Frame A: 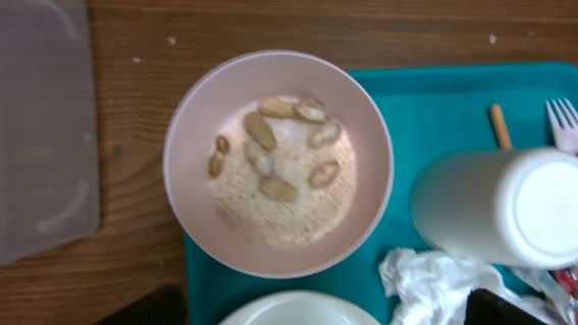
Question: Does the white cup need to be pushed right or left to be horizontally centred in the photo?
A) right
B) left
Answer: B

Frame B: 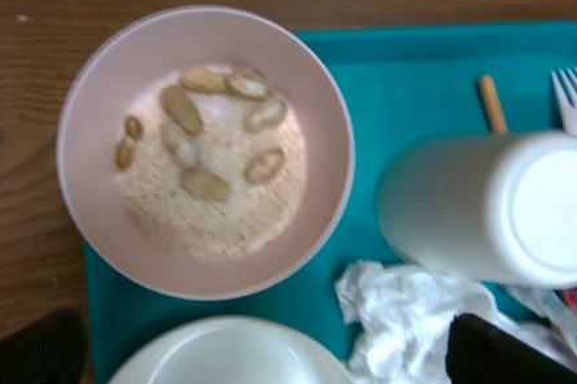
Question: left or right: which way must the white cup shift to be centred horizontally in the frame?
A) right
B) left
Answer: B

